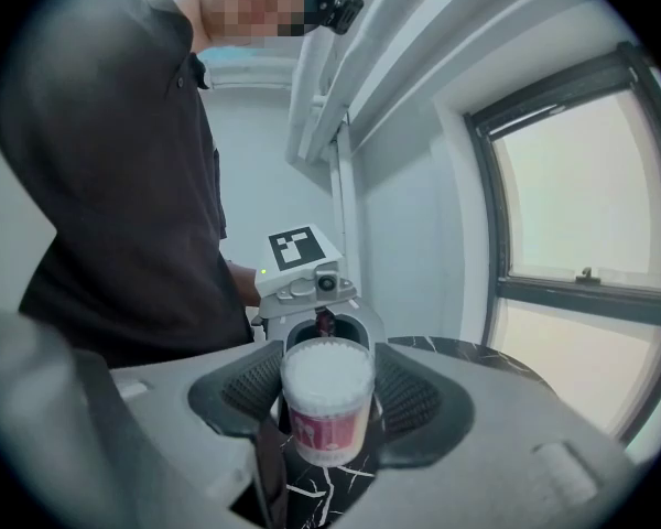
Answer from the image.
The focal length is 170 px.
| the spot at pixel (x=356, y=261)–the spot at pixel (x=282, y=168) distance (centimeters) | 110 |
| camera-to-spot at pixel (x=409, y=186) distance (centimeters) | 78 |
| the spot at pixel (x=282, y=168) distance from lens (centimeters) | 136 |
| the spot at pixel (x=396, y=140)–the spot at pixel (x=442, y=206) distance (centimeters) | 52 |
